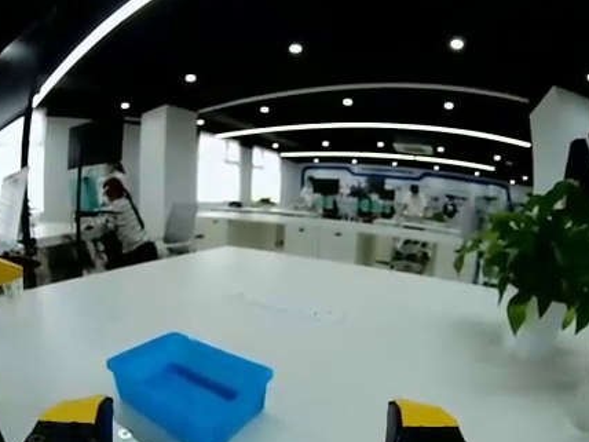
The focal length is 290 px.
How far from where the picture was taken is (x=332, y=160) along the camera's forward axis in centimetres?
576.2

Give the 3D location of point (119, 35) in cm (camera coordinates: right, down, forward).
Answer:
(-166.2, -203.2, 214.9)

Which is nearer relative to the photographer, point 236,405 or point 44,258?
point 236,405

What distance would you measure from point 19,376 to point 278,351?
1.367 feet

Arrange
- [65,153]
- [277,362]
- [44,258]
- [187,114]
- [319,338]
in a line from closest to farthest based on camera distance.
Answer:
[277,362] → [319,338] → [44,258] → [65,153] → [187,114]

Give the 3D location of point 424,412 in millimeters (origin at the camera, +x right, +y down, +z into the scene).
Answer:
(72, 93, 114)

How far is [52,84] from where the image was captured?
7.249ft

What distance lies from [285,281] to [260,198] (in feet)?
15.004

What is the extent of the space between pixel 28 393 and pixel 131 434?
17.1cm

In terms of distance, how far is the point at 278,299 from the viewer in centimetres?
69.4

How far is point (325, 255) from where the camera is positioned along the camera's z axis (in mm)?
2839

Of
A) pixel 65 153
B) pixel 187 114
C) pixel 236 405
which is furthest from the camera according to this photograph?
pixel 187 114

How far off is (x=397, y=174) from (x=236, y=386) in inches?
221.30

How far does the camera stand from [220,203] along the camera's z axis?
517.6cm

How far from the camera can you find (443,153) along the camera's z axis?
5082mm

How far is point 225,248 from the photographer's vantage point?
133.1 cm

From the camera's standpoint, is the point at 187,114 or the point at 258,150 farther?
the point at 258,150

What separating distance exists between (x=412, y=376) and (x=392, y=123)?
4.902 metres

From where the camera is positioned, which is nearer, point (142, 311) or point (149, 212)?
point (142, 311)

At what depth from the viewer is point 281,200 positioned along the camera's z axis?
5.533 meters

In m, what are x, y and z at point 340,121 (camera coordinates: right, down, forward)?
(0.846, -1.749, 4.885)

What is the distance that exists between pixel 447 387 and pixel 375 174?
17.995ft

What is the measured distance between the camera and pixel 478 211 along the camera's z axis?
2.802 meters
